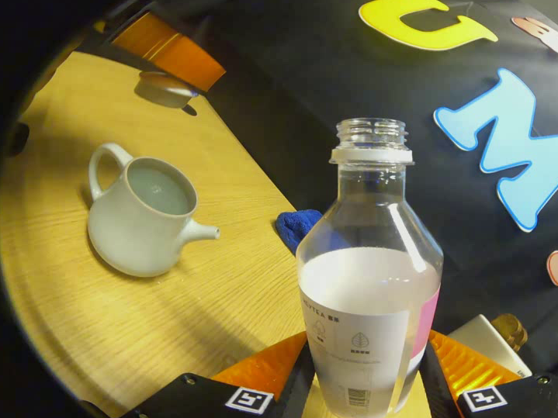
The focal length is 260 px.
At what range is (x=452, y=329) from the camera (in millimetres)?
387

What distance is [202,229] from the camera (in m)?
0.190

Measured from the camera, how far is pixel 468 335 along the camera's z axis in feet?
0.960

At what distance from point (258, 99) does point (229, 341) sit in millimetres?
528

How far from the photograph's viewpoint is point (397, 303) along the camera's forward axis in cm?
6.4

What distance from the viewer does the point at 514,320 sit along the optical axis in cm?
22.9

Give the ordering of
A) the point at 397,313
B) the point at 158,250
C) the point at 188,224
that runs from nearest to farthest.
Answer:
1. the point at 397,313
2. the point at 158,250
3. the point at 188,224

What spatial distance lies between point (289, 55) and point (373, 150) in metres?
0.554

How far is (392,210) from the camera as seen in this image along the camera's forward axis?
0.076 metres

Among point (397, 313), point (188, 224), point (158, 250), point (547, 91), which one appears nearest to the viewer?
point (397, 313)

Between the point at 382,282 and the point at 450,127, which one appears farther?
the point at 450,127

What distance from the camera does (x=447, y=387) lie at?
0.051 meters

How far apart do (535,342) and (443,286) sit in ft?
1.361

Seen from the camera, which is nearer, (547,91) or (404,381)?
(404,381)

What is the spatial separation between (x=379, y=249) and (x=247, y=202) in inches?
14.56

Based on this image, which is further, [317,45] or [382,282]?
[317,45]

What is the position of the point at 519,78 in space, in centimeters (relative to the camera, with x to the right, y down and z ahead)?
(49.5, -38.3, 27.6)

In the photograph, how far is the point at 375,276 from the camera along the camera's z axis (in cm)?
6.7

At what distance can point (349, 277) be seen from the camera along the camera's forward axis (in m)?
0.070

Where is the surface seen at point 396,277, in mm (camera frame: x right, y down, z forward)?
(35, 24, 66)

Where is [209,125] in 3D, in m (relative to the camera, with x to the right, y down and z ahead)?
(-0.194, -0.238, 0.583)

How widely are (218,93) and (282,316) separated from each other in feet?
1.906

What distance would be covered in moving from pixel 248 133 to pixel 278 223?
0.262 meters
